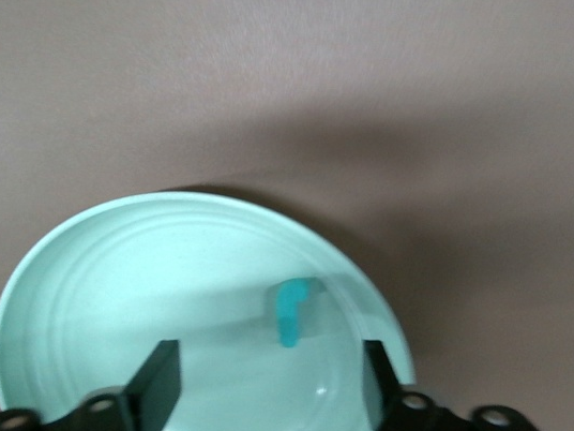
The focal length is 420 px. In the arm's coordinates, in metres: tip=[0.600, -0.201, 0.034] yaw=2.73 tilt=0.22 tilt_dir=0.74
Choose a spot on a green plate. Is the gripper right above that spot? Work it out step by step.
Green plate: at (111, 293)
Spot straight below the gripper: (281, 311)
Gap right in the picture: about -0.085 m
Gap up in the picture: about 0.004 m
Picture right, in the arm's axes = (cos(yaw), sin(yaw)) = (cos(2.73), sin(2.73)) = (-0.916, 0.400)
Picture up, in the arm's axes = (-sin(yaw), cos(yaw)) = (-0.400, -0.916)
Move = gap right * picture right + gap up * picture up = -0.085 * (-0.916, 0.400) + 0.004 * (-0.400, -0.916) = (0.076, -0.038) m
New position = tip + move = (0.600, -0.201) + (0.076, -0.038) = (0.676, -0.239) m
Distance to move = sqrt(0.076^2 + (-0.038)^2) = 0.085 m
Lined up (within 0.02 m)? 0.085 >= 0.02, so no
